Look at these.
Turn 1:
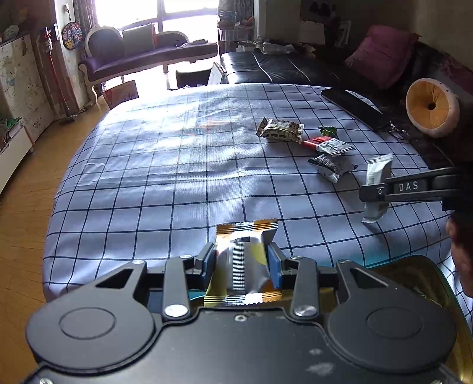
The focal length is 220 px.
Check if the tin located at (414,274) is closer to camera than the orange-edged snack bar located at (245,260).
No.

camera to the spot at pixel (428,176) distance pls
It's roughly 12.5 cm from the lens.

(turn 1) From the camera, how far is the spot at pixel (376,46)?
It's about 126.7 cm away.

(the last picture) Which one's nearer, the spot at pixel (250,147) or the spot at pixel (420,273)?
The spot at pixel (420,273) is closest.

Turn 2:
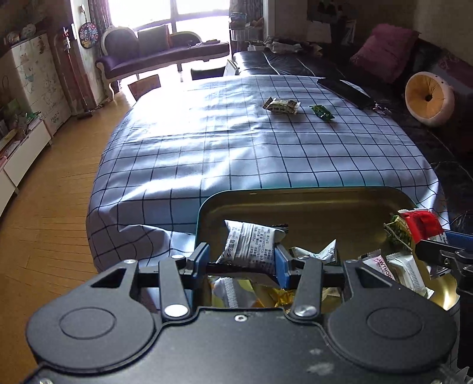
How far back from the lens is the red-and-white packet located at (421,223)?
Its depth is about 15.4 cm.

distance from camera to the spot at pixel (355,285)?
Looks like 6.9 cm.

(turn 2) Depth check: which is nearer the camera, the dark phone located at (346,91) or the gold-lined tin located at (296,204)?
Going with the gold-lined tin.

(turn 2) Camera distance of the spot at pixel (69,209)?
The depth is 105.1 cm.

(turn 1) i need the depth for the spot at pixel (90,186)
It's roughly 26.6 cm from the lens.

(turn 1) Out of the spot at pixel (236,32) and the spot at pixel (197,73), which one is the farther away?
It's the spot at pixel (236,32).

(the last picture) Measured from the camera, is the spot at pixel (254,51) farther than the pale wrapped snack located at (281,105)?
Yes.

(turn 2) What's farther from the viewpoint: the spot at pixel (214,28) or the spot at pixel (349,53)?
The spot at pixel (214,28) is more distant.

